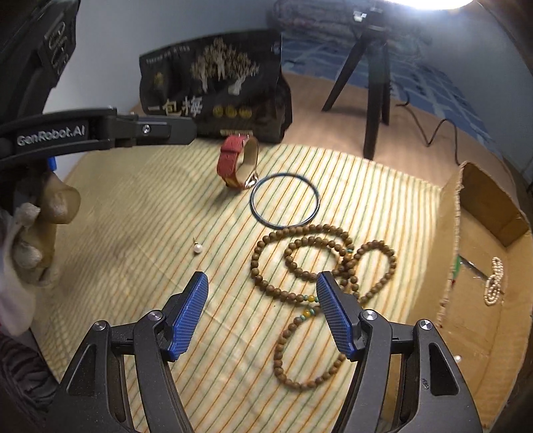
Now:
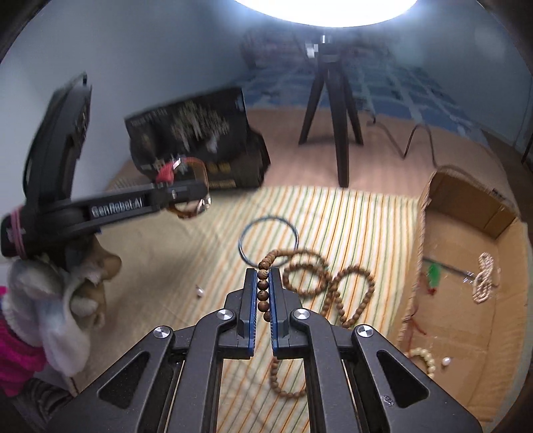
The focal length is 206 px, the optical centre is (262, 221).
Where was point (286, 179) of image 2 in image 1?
[308, 140]
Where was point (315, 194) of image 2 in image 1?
[340, 158]
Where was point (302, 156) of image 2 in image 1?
[326, 122]
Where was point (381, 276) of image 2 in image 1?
[404, 257]
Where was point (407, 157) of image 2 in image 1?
[431, 146]
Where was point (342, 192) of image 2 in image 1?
[368, 162]
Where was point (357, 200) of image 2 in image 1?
[383, 174]
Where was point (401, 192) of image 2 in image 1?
[424, 177]
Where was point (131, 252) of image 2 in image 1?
[122, 198]
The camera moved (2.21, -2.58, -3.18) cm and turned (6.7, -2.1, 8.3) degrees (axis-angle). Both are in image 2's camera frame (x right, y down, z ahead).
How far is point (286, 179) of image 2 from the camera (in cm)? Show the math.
Same point in image 1: (308, 140)
Lens distortion: too large to triangulate
Depth ≈ 29.6 cm
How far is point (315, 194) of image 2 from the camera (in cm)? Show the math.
Same point in image 1: (340, 158)
Lens distortion: too large to triangulate
Depth ≈ 26.0 cm
